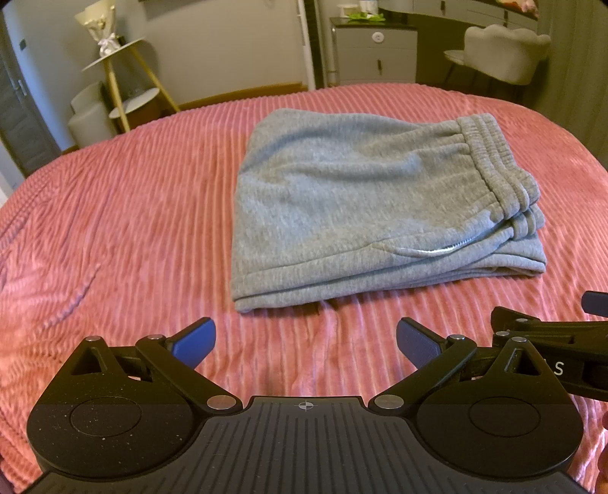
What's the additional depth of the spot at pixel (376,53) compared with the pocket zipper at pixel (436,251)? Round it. By about 95 cm.
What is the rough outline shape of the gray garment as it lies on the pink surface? Roughly rectangular
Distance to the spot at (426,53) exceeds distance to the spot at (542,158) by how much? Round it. Close to 80 cm.
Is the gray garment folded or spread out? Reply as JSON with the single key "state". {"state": "folded"}
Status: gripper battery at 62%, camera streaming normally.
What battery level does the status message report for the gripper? 62%
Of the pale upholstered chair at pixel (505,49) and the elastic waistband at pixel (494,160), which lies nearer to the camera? The elastic waistband, by the look of it.
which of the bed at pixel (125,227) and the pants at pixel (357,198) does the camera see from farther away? the bed
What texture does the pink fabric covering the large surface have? Ribbed, with raised lines
